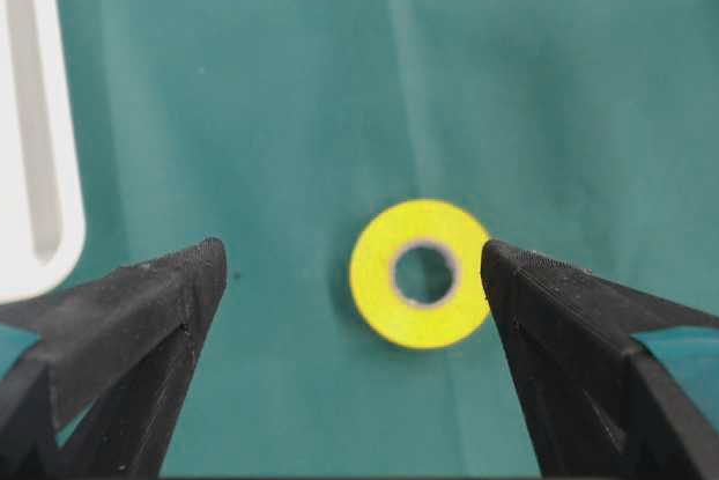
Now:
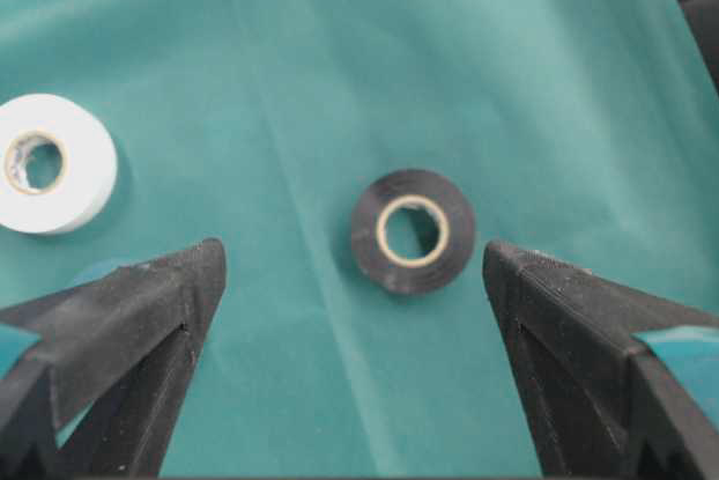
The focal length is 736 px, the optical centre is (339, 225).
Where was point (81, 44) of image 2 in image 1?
out of view
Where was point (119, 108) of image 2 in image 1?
out of view
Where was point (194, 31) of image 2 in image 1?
out of view
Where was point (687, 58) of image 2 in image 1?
out of view
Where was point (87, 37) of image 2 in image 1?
out of view
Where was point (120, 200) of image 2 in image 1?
out of view
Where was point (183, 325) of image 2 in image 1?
on the gripper
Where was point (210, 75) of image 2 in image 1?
out of view
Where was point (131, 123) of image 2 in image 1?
out of view
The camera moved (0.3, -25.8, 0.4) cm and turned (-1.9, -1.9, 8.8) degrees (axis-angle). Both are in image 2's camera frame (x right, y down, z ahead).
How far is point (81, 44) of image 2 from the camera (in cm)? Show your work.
In image 1: out of view, so can't triangulate
Depth: about 43.5 cm
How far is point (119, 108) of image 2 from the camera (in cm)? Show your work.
In image 1: out of view, so can't triangulate
Depth: about 43.0 cm
